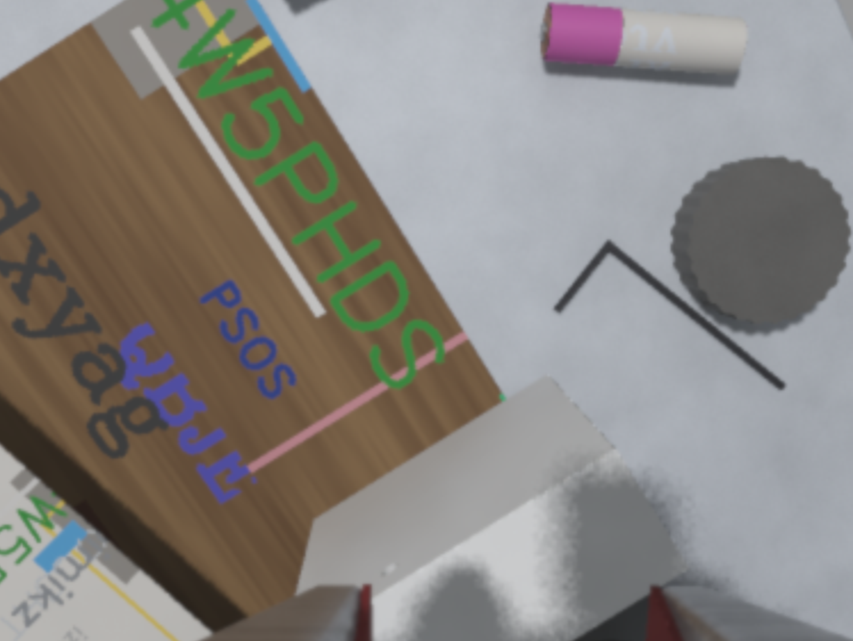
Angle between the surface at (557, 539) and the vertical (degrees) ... 90°
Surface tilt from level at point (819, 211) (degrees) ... 0°
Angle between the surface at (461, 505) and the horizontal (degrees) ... 90°
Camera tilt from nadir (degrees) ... 8°
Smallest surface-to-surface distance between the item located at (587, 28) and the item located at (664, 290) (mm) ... 58 millimeters
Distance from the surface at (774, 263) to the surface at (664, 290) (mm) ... 38 millimeters
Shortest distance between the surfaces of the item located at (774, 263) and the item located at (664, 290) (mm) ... 3 millimeters
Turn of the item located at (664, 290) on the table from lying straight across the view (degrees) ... 38°
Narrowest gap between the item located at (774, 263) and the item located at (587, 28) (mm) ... 29 millimeters
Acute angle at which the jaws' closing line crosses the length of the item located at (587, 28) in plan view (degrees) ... 3°
